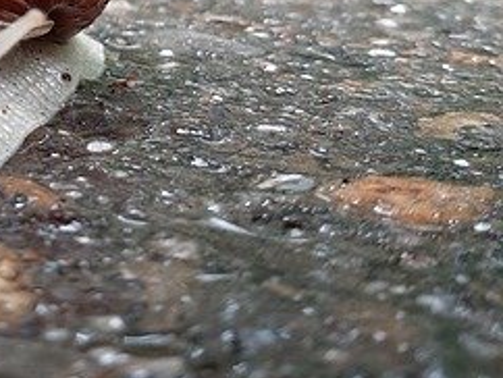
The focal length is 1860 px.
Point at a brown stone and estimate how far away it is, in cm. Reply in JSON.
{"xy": [412, 200], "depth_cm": 22.2}
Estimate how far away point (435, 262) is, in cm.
20.4
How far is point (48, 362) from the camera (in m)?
0.186
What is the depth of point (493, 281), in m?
0.199
